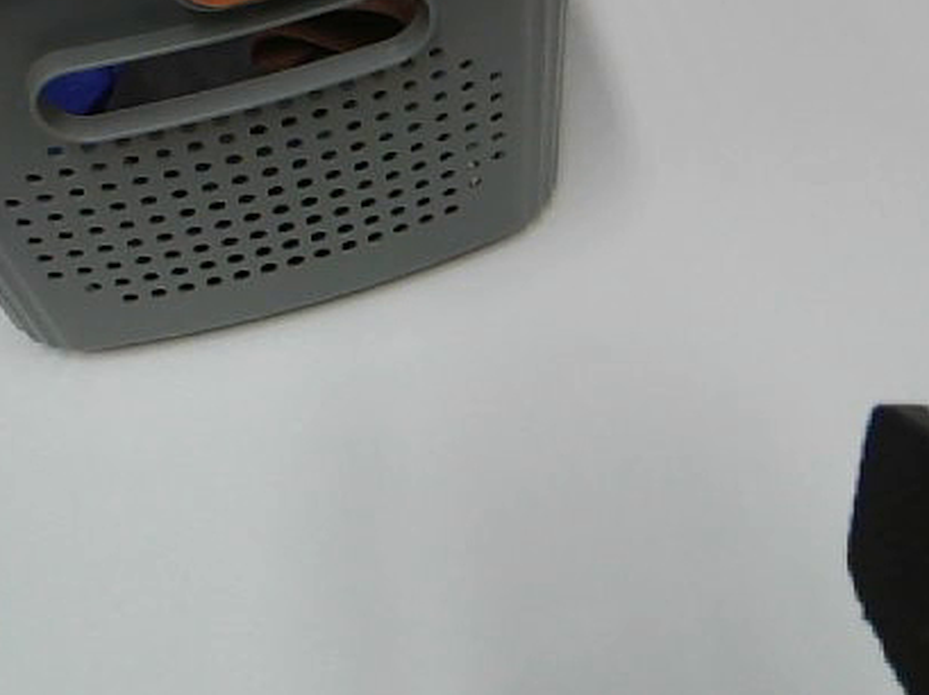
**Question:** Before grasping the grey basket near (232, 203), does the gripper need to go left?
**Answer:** Yes

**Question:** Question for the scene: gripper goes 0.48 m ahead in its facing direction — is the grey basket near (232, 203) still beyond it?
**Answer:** No

